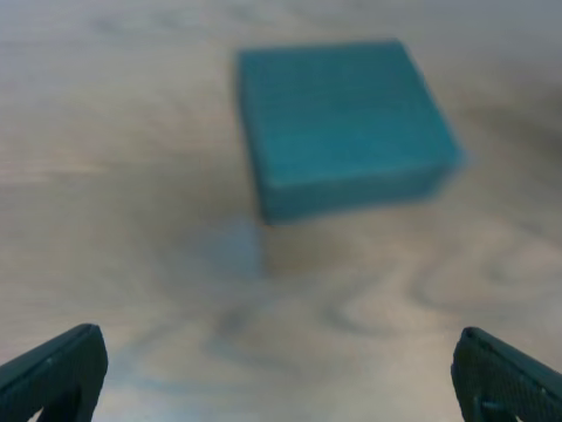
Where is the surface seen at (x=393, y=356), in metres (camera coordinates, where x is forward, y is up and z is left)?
(0.361, -0.138, -0.107)

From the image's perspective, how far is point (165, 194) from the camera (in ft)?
1.37

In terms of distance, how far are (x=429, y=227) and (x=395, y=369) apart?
16.2 cm

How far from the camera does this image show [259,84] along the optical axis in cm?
39.2

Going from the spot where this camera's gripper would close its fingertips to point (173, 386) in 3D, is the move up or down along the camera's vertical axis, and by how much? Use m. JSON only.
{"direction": "down", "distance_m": 0.119}

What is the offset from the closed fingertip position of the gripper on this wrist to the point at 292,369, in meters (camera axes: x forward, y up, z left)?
(0.251, -0.111, -0.012)

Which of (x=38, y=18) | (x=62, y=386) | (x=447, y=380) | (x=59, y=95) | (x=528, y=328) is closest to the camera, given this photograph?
(x=62, y=386)

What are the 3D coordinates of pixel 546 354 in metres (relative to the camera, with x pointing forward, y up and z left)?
(0.377, -0.143, -0.263)

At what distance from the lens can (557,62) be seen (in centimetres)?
60.0

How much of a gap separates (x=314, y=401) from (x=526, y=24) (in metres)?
0.69

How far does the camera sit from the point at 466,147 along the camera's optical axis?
1.627 feet

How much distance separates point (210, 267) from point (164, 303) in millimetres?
55

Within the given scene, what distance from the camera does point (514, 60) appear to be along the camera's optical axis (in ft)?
1.94

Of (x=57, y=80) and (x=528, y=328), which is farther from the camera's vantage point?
(x=57, y=80)

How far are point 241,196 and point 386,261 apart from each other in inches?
6.81

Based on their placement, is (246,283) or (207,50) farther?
(207,50)

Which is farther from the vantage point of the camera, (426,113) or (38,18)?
(38,18)

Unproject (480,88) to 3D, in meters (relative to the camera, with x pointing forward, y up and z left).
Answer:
(0.553, 0.178, -0.290)

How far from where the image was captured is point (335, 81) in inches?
15.96

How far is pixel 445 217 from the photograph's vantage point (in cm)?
44.1

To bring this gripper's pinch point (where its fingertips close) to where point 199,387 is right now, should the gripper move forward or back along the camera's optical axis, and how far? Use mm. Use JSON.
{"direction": "forward", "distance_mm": 235}

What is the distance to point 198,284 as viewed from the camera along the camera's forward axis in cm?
37.4

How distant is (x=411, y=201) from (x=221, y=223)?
216 mm

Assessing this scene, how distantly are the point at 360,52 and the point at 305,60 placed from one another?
68mm

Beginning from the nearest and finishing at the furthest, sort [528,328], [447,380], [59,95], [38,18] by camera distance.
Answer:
1. [447,380]
2. [528,328]
3. [59,95]
4. [38,18]

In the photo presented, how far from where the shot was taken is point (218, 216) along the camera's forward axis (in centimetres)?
41.1

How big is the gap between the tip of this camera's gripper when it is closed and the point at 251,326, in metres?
0.28
